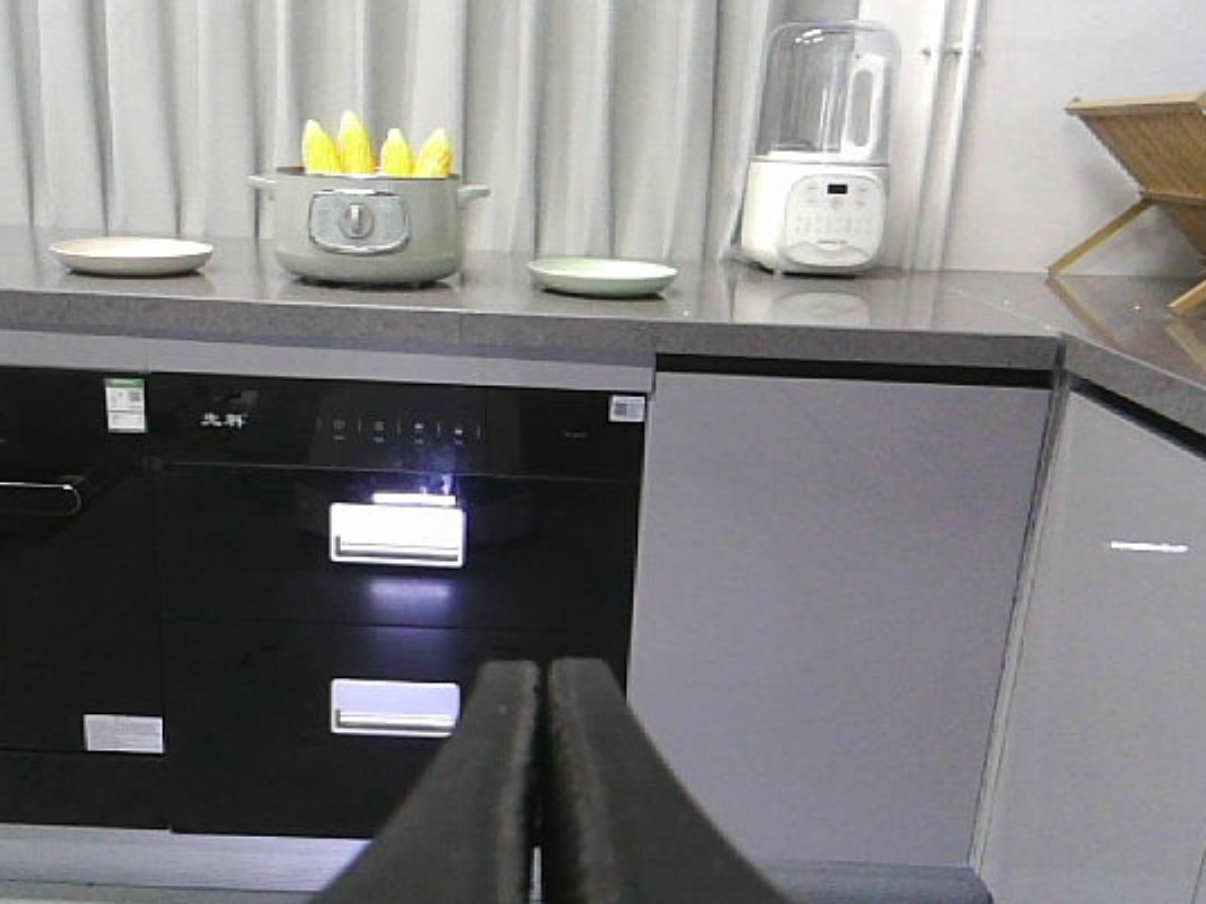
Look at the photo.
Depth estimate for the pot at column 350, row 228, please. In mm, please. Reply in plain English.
Looking through the camera, the pot at column 350, row 228 is about 1336 mm away.

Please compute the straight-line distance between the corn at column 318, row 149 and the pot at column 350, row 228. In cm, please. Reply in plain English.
The Euclidean distance from the corn at column 318, row 149 to the pot at column 350, row 228 measures 20.1 cm.

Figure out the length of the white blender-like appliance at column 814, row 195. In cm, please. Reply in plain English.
The longest side of the white blender-like appliance at column 814, row 195 is approximately 36.5 cm.

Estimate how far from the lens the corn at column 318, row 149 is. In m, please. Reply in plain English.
Along the camera's viewing axis, the corn at column 318, row 149 is 1.471 m out.

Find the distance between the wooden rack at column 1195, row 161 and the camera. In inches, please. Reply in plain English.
The z-distance from the camera to the wooden rack at column 1195, row 161 is 60.0 in.

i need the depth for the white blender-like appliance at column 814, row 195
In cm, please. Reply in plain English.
Relative to the camera, the white blender-like appliance at column 814, row 195 sits at a depth of 164.9 cm.

